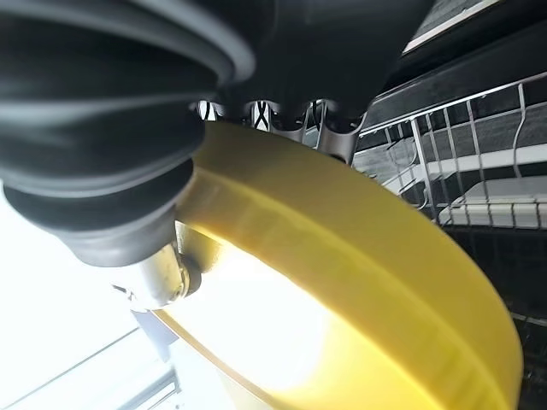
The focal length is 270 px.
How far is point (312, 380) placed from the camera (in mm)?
206

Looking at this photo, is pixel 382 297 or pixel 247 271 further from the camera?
pixel 247 271

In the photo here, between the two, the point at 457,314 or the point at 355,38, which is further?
the point at 457,314

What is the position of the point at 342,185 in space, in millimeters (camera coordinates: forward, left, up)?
(95, -29, 12)

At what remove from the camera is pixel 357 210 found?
0.09 metres

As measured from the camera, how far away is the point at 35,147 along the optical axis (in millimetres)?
44

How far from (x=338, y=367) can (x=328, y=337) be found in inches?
1.07

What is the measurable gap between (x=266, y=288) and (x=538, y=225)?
388mm

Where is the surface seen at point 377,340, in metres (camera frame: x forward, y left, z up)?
(0.077, -0.034, -0.034)

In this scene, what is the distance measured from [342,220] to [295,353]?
15.5 cm

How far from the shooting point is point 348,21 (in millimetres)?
60

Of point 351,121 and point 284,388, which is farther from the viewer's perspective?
point 284,388

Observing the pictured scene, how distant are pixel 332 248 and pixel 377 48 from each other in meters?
0.06

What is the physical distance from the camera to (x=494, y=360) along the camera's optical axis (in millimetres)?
87

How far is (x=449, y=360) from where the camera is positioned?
80 mm

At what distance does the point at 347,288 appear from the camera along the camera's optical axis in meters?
0.08

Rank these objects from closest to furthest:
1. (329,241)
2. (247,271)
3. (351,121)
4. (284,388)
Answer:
1. (329,241)
2. (351,121)
3. (247,271)
4. (284,388)

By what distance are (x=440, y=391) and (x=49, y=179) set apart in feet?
0.36

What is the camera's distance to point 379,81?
8.1 cm

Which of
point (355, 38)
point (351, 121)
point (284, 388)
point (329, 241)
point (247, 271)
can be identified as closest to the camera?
point (355, 38)

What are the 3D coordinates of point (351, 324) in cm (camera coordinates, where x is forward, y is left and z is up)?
(7.8, -2.7, -3.0)

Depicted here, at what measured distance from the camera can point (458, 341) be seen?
3.22 inches
